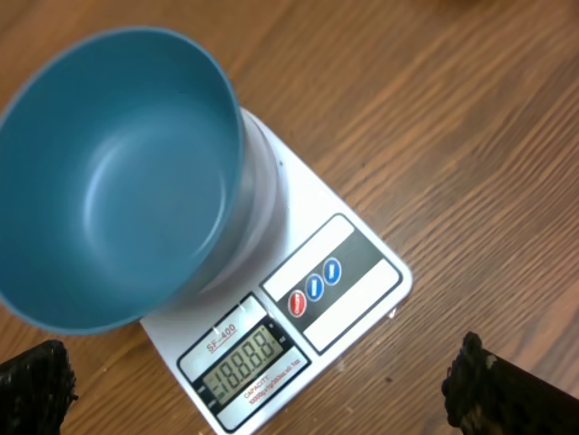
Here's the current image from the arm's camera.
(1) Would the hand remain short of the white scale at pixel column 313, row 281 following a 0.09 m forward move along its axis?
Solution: yep
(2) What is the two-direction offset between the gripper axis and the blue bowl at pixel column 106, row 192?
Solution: left 0.112 m and down 0.032 m
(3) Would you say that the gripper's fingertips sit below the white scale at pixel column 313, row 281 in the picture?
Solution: yep
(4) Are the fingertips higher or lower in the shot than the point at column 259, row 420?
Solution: higher
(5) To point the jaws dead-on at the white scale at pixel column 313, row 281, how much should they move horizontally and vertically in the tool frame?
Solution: right 0.028 m and down 0.067 m
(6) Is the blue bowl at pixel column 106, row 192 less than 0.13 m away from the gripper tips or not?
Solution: nope
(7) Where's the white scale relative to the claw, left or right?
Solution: right
